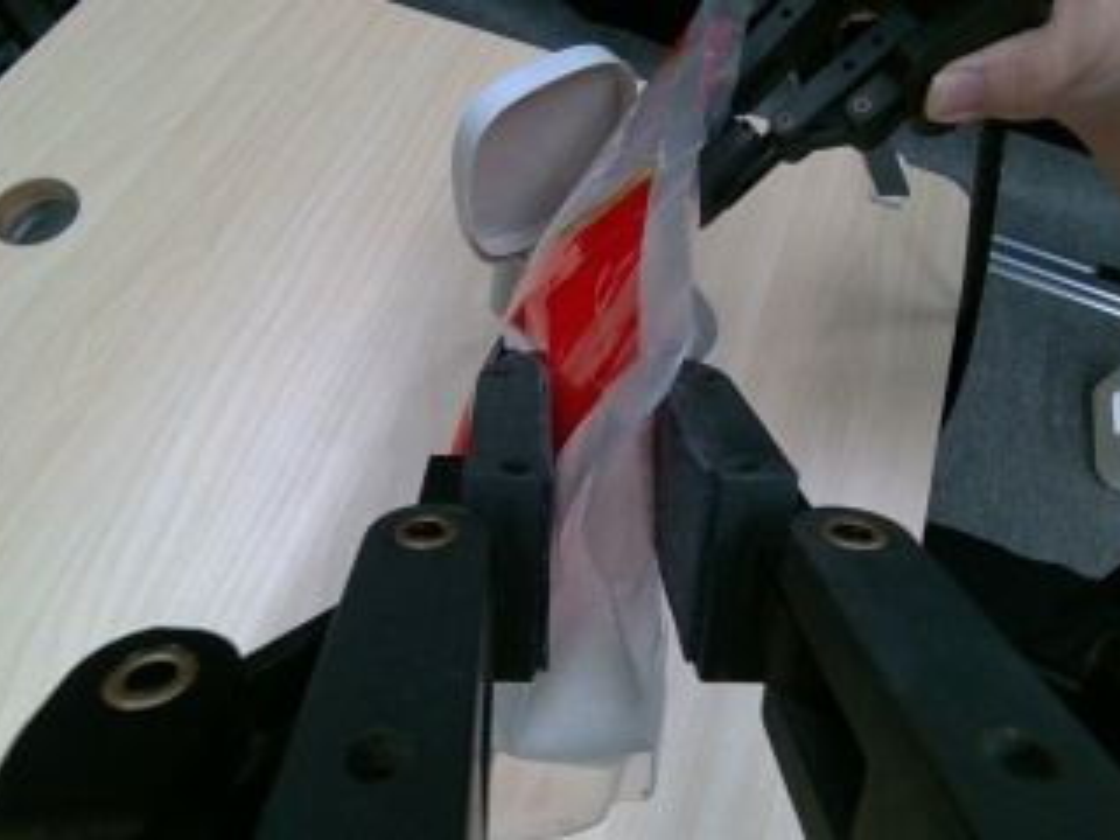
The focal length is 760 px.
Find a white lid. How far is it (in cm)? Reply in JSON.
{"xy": [540, 117], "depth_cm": 26.6}
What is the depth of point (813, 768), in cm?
7.2
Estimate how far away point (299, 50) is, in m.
0.500
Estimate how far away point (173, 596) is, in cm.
34.2
